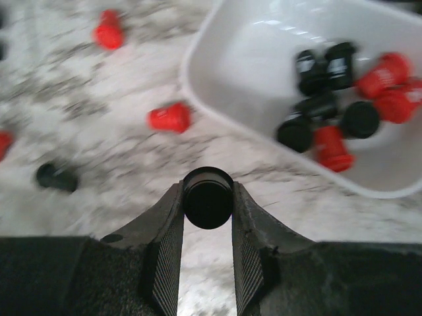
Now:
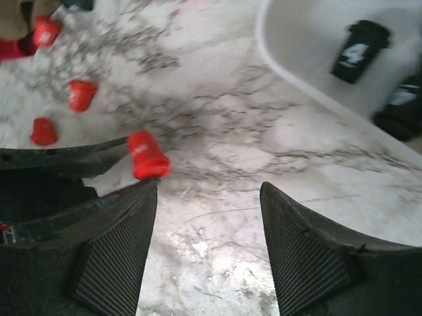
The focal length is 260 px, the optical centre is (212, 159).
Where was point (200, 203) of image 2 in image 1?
hidden
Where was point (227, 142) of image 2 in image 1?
[163, 175]
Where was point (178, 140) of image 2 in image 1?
[113, 180]
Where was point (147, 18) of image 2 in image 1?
[70, 69]
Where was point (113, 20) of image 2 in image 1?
[30, 70]
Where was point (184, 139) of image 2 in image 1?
[120, 178]
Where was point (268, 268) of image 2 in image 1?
[216, 284]
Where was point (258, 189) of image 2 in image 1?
hidden
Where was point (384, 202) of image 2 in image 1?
[295, 204]
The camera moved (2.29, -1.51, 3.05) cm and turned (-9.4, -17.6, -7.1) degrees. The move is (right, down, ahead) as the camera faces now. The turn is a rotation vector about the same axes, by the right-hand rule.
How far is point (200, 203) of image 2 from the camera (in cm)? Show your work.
In image 1: hidden, so can't triangulate
Depth by eye ≈ 30.0 cm
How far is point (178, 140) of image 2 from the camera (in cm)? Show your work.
In image 1: (113, 180)
Lens distortion: small
Corrected for the turn = (113, 180) rotated by (9.4, 17.6, 7.1) degrees = (198, 130)
Shift in x = 198 − 178 = 20 px
Pixels from centre = 198 − 212 = -14 px
Depth = (focal length × move right − pixels from centre × move ahead) ÷ shift = (260 × 2.29 − (-14) × 3.05) ÷ 20 = (595.4 − (-42.7)) ÷ 20 = 638.1 ÷ 20 = 31.9 cm
